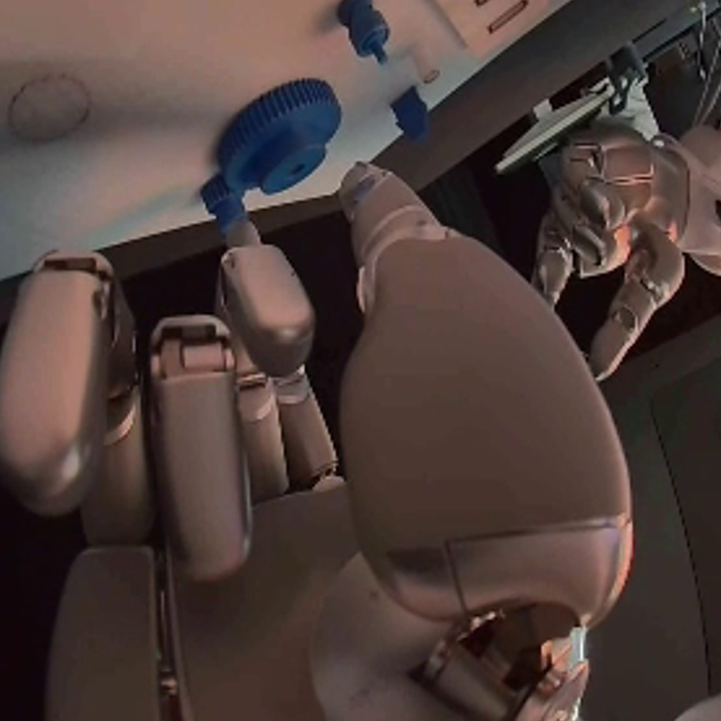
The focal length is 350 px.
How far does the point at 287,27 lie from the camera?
3.51 inches

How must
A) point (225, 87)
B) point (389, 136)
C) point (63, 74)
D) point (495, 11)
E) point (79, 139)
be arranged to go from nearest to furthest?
1. point (63, 74)
2. point (79, 139)
3. point (225, 87)
4. point (495, 11)
5. point (389, 136)

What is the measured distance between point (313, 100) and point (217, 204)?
6.6cm

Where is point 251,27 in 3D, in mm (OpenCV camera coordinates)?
(-33, -79, 81)

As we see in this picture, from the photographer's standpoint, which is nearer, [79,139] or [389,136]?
[79,139]

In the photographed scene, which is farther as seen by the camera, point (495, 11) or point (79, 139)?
point (495, 11)

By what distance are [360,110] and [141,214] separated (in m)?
0.129

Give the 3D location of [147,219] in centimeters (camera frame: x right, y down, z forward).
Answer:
(-10.7, -5.3, 14.9)

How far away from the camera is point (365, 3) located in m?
0.090

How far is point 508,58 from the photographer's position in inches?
8.69

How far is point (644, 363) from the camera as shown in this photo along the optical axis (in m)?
2.397

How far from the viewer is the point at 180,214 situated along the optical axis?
0.550ft

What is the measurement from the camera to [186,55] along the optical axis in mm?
76

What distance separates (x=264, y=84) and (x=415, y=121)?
0.110 meters

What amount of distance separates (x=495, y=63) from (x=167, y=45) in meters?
0.249

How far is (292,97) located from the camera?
4.70 inches

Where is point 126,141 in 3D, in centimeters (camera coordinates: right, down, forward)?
(-7.9, -5.6, 9.1)

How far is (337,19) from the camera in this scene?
0.097m

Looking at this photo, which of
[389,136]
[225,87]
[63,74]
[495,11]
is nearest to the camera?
[63,74]

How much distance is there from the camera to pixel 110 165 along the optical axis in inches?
3.78

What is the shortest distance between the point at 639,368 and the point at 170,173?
330.9cm

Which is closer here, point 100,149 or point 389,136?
point 100,149
